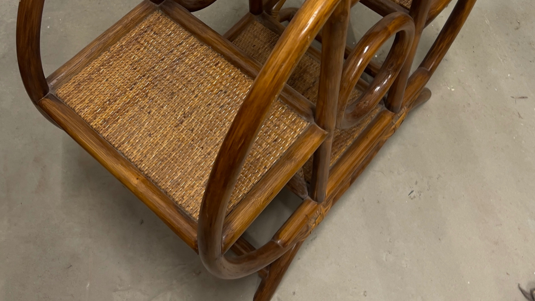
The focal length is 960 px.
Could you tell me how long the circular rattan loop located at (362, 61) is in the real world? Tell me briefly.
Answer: Somewhere around 17.6 centimeters.
